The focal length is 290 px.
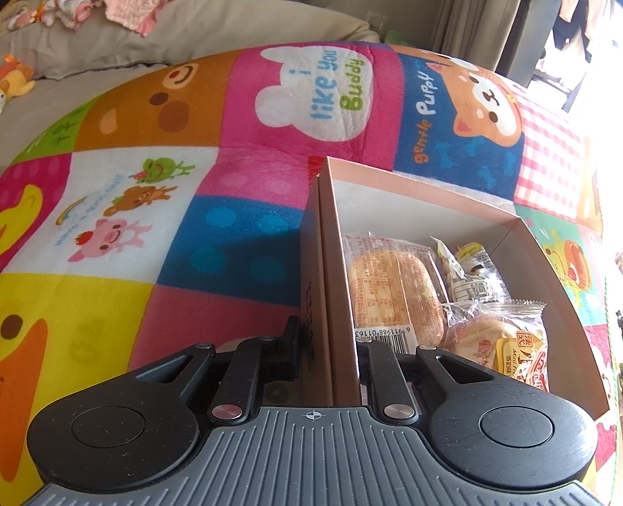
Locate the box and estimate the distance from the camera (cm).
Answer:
[557,296], 15.9 cm

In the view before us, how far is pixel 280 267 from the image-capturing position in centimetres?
18.9

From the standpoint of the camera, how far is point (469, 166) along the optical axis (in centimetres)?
32.6

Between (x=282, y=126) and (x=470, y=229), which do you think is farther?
(x=282, y=126)

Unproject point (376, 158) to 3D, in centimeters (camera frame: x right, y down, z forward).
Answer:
(6.9, -11.1, 31.5)

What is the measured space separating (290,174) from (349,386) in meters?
0.230

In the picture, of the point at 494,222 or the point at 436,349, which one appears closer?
the point at 436,349

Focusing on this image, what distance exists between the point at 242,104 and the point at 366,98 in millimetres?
139

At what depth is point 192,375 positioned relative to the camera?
6.9 cm

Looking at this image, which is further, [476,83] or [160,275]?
[476,83]

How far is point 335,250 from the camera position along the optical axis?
12.0 cm

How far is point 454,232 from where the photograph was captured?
9.05 inches

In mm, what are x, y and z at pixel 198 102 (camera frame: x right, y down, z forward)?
(-131, -168, 267)

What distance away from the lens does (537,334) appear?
0.380 feet

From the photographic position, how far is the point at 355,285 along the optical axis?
0.529 feet

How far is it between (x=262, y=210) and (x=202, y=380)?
0.563 feet

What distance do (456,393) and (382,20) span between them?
47.80 inches

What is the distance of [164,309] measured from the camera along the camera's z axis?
15.0 cm
